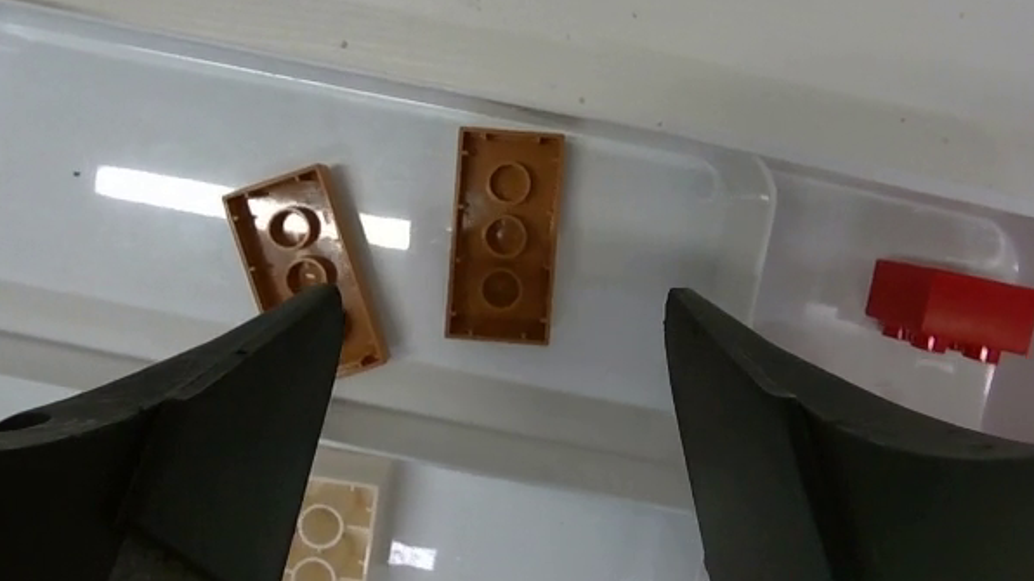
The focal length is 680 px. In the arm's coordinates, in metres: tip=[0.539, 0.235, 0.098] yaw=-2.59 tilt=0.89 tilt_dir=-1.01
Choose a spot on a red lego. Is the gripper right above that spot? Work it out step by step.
Red lego: at (934, 307)
Where the gripper would land: (512, 282)
Gap right in the image ≈ 0.119 m
Gap up in the image ≈ -0.006 m
Image right, in the arm's axes = (cos(yaw), sin(yaw)) = (cos(-2.59), sin(-2.59)) = (-0.852, -0.524)
Image up, in the arm's axes = (-sin(yaw), cos(yaw)) = (0.524, -0.852)
Move = gap right × image right + gap up × image up = 0.119 × (-0.852, -0.524) + (-0.006) × (0.524, -0.852) = (-0.105, -0.057) m
New position = tip + move = (0.539, 0.235) + (-0.105, -0.057) = (0.434, 0.178) m
Length of the move = √((-0.105)² + (-0.057)²) = 0.119 m
Lined up (within 0.02 m)? 0.119 ≥ 0.02, so no
